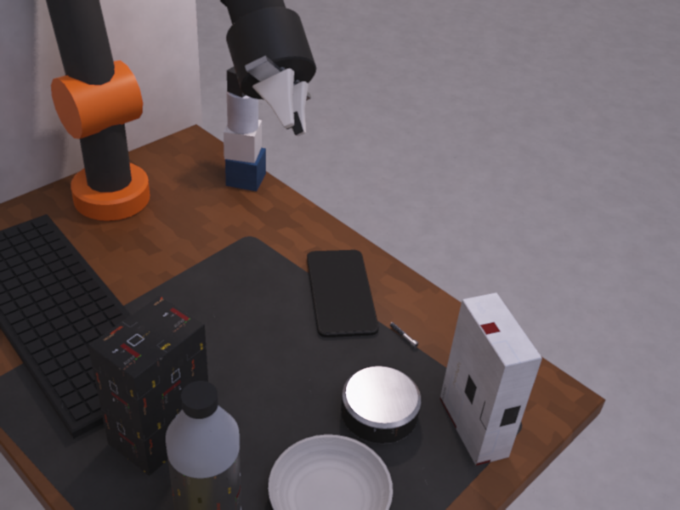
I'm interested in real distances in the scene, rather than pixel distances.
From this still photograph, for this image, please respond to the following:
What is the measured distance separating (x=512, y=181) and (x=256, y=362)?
2159 mm

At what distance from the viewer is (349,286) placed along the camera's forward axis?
40.34 inches

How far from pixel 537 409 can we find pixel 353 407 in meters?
0.218

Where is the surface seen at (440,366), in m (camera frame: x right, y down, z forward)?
(0.119, 0.132, 0.940)

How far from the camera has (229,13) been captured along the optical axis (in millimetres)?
742

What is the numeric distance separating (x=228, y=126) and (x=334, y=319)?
1.114 feet

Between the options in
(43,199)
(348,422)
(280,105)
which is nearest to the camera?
(280,105)

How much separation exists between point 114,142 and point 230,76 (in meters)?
0.178

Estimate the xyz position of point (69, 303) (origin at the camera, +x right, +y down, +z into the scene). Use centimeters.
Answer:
(-32.4, 5.9, 95.6)

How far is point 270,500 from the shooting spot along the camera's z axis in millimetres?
763

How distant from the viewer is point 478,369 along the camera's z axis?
79.1 centimetres

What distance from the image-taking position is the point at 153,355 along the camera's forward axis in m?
0.726

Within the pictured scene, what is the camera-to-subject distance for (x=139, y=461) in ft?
2.618

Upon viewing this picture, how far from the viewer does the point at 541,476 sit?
6.406 feet

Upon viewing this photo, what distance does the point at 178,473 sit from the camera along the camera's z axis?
2.256 feet

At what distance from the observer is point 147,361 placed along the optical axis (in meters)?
0.721

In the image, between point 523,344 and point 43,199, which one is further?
point 43,199

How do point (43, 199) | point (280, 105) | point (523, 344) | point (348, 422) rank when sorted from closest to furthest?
point (280, 105) < point (523, 344) < point (348, 422) < point (43, 199)

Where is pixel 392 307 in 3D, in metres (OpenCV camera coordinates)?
(0.066, 0.066, 1.012)

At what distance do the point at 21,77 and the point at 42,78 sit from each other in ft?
0.099

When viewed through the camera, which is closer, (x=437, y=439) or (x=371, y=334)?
(x=437, y=439)

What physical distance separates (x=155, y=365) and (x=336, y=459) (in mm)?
221

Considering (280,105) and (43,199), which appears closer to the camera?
(280,105)
